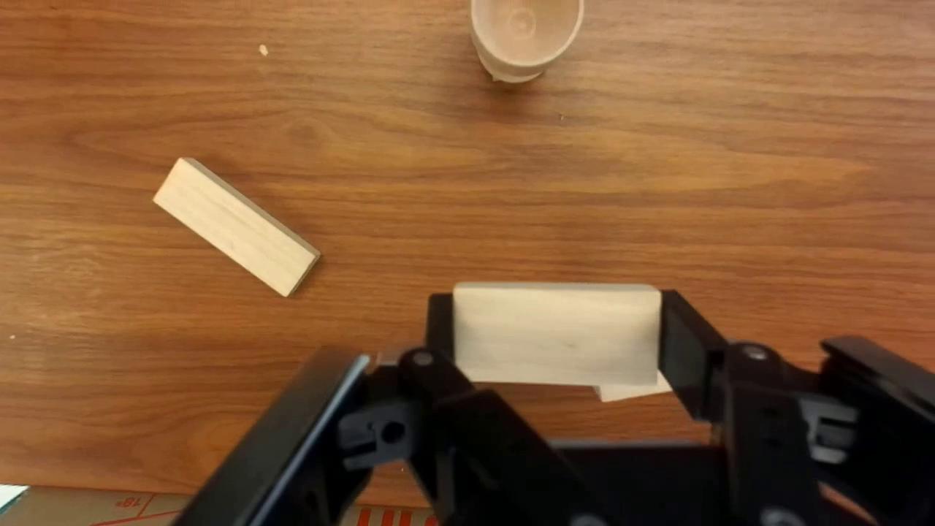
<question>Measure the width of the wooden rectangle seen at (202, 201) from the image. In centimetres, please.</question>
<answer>3.2 cm</answer>
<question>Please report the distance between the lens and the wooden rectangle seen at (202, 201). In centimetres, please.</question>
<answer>29.5 cm</answer>
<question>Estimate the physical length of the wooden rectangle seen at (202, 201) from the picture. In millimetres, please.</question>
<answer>92 mm</answer>
